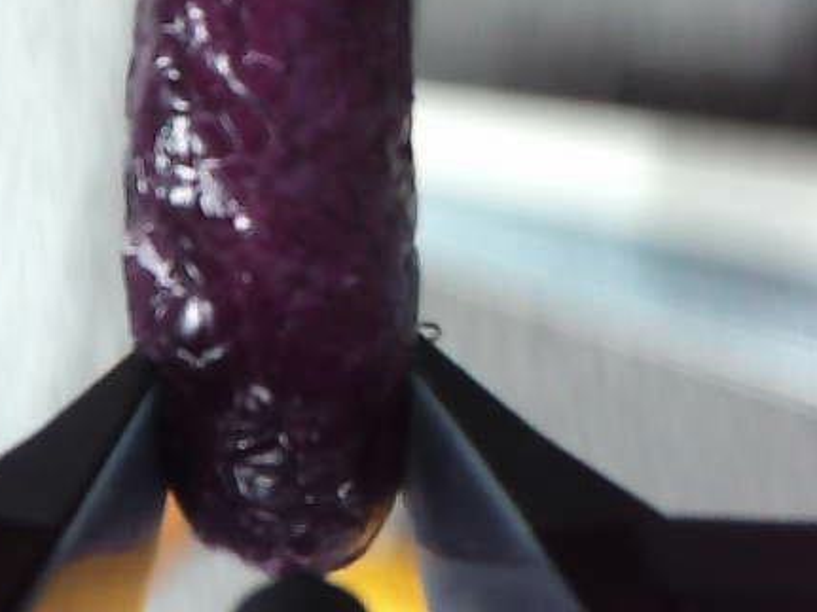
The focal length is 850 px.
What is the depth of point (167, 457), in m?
0.112
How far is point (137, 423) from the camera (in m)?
0.100
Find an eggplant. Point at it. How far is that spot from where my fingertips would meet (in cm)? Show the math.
Where the fingertips would meet: pixel (296, 391), depth ~ 12.3 cm
Eggplant: pixel (275, 154), depth ~ 9.6 cm
Ahead = object depth - fingertip depth = 9.6 - 12.3 = -2.7 cm
Right of the fingertips ~ -0.3 cm
Down from the fingertips ~ -3.3 cm
Total distance = sqrt(ahead**2 + right**2 + down**2) = sqrt((-2.7)**2 + (-0.3)**2 + (-3.3)**2) = 4.3 cm
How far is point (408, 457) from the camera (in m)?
0.114
